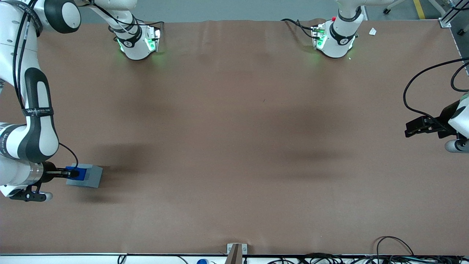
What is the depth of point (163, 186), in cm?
105.8
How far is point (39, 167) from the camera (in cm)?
76.3
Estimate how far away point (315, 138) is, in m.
1.12
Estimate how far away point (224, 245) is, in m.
0.97
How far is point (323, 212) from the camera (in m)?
1.00
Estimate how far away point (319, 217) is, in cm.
99.8
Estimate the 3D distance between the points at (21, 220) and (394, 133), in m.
1.68
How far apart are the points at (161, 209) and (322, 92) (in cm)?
93.6
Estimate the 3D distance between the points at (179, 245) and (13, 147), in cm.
64.4
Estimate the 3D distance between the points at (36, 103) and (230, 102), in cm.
75.0
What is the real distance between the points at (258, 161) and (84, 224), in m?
0.78
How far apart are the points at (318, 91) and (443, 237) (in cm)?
78.2
